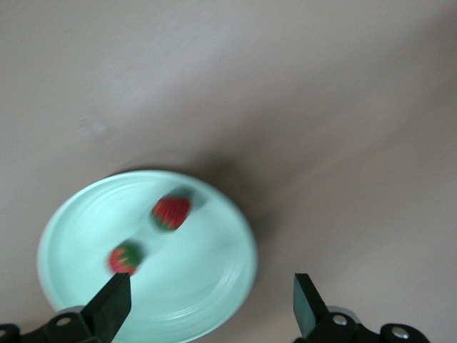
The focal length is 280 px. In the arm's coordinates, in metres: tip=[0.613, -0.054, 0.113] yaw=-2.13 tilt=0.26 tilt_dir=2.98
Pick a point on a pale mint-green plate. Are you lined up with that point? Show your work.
Pale mint-green plate: pixel (194, 280)
Where the gripper would land: (208, 203)
Offset right in the image ≈ -0.020 m
Offset up in the image ≈ -0.091 m
Image right, in the arm's axes = (cos(yaw), sin(yaw)) = (cos(-2.13), sin(-2.13)) = (-0.531, -0.848)
Image up, in the arm's axes = (-sin(yaw), cos(yaw)) = (0.848, -0.531)
Move = offset right * image right + offset up * image up = -0.020 * (-0.531, -0.848) + (-0.091) * (0.848, -0.531) = (-0.067, 0.065) m
Goal = tip + move = (0.613, -0.054) + (-0.067, 0.065) = (0.546, 0.011) m
Length of the move = sqrt((-0.067)^2 + 0.065^2) = 0.093 m
Lined up (within 0.02 m)? 0.093 >= 0.02, so no
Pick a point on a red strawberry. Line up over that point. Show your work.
Red strawberry: pixel (170, 211)
Where the gripper would land: (208, 203)
Offset right in the image ≈ -0.035 m
Offset up in the image ≈ 0.001 m
Image right, in the arm's axes = (cos(yaw), sin(yaw)) = (cos(-2.13), sin(-2.13)) = (-0.531, -0.848)
Image up, in the arm's axes = (-sin(yaw), cos(yaw)) = (0.848, -0.531)
Move = offset right * image right + offset up * image up = -0.035 * (-0.531, -0.848) + 0.001 * (0.848, -0.531) = (0.019, 0.029) m
Goal = tip + move = (0.613, -0.054) + (0.019, 0.029) = (0.632, -0.025) m
Length of the move = sqrt(0.019^2 + 0.029^2) = 0.035 m
Lined up to begin with (within 0.02 m)? 0.035 >= 0.02, so no
